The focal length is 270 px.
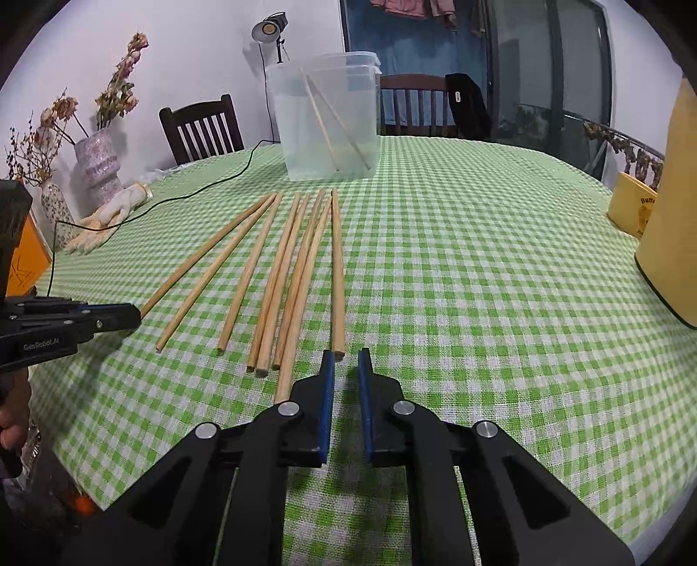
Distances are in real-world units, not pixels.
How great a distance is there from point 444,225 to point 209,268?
0.209m

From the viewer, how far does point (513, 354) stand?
123 millimetres

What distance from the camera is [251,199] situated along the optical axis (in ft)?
1.069

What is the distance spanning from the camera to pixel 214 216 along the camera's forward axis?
30.1 cm

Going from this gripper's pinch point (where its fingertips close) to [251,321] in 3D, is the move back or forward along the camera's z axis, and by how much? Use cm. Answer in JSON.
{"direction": "forward", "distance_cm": 3.0}

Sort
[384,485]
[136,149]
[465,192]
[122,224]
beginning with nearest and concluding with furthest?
[384,485] → [465,192] → [122,224] → [136,149]

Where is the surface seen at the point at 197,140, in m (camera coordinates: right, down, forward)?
(-0.559, -0.558, 0.789)

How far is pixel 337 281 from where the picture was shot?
179 mm

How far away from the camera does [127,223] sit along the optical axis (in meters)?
0.365

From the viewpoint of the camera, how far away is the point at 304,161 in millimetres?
341

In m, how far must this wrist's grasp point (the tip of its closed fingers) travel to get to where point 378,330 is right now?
0.028

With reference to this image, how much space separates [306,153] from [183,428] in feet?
1.127

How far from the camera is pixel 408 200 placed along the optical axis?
275 mm

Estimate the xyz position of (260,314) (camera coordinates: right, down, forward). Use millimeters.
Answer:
(-53, 16, 160)

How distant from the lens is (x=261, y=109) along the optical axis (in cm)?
150.2

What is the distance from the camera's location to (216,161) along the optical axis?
61.9 cm

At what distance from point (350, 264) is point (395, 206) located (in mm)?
108

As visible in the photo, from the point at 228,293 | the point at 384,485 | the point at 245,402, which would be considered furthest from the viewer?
the point at 228,293

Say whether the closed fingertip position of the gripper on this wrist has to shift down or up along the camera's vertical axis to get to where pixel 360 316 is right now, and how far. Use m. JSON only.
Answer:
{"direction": "up", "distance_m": 0.020}

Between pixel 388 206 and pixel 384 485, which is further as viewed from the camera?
pixel 388 206

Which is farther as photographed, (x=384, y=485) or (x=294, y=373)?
(x=294, y=373)

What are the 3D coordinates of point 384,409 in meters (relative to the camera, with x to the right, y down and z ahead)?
(0.012, 0.038, 0.078)

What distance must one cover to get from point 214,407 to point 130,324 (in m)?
0.110

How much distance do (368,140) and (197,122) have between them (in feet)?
2.986

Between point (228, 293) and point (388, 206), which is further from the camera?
point (388, 206)

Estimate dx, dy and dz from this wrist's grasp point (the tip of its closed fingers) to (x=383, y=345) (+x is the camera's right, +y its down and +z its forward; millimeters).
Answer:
(19, -6, 10)

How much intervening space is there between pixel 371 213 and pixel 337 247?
7.0 cm
